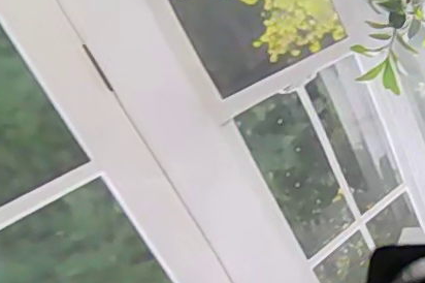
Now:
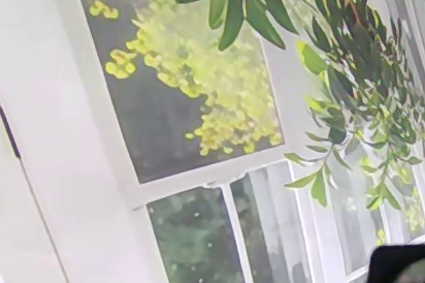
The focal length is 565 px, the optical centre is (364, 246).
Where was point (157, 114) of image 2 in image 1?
[222, 27]
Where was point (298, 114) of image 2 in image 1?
[355, 3]
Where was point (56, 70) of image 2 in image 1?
out of view
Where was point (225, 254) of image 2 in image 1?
[314, 156]
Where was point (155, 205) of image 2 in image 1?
[240, 117]
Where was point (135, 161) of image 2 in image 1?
[213, 78]
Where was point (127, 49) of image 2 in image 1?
out of view
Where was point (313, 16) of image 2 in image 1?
out of view
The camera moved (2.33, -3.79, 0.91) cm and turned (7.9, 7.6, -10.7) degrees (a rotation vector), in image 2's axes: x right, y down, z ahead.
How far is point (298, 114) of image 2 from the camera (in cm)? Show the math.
Same point in image 1: (355, 3)
Lens distortion: small
Without the rotation = (355, 3) rotated by (-7.9, -7.6, 10.7) degrees = (319, 85)
Shift in y = 85 - 114 = -29 px
Pixels from centre = 85 - 246 = -161 px
Depth = (focal length · move down - pixels from centre · move ahead) / shift = (565 · (-3.79) - (-161) · 0.91) / (-29) = (-2141.35 - (-146.51)) / (-29) = -1994.84 / (-29) = 68.8 cm
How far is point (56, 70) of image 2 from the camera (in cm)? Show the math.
Same point in image 1: out of view, so can't triangulate
Estimated depth ≈ 44.7 cm
